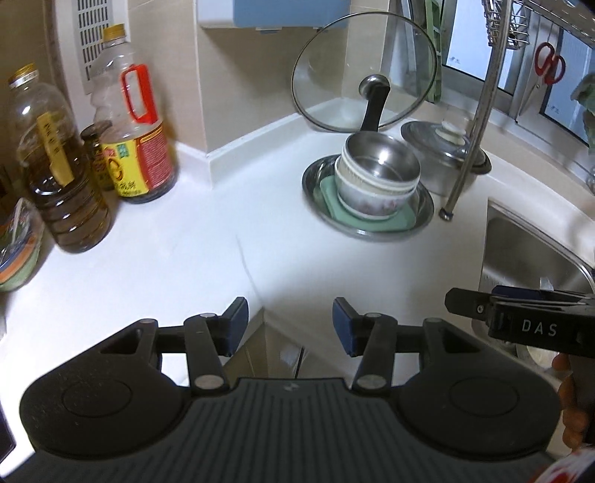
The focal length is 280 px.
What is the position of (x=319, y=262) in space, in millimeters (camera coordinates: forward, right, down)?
(350, 37, 36)

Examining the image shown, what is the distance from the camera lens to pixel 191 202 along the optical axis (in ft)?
1.395

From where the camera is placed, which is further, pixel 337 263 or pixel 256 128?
pixel 256 128

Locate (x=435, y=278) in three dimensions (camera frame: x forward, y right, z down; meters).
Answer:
(0.338, 0.197, 0.060)

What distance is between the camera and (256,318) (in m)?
0.295

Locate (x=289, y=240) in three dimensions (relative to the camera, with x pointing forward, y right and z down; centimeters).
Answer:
(37.6, -0.2, 0.8)

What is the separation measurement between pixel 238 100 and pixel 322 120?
275 millimetres

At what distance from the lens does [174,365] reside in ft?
0.774

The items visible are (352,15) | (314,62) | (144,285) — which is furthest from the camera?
(314,62)

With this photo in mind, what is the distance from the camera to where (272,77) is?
0.452 m

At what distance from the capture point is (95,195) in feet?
1.102

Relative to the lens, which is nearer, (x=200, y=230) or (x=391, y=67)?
(x=200, y=230)

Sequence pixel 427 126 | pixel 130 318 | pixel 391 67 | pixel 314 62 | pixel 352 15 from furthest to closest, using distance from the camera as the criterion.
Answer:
pixel 391 67 → pixel 314 62 → pixel 427 126 → pixel 352 15 → pixel 130 318

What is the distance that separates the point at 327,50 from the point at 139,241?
1.876ft

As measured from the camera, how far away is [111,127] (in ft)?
1.059

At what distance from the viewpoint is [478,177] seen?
1.814 feet

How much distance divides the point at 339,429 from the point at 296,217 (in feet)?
1.214

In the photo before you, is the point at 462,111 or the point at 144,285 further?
the point at 462,111

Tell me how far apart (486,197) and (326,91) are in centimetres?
46.2

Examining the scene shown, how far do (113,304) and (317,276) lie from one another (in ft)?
0.845

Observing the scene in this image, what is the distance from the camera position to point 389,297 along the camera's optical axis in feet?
1.034

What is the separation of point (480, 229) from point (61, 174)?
662mm

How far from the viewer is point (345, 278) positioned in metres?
0.332
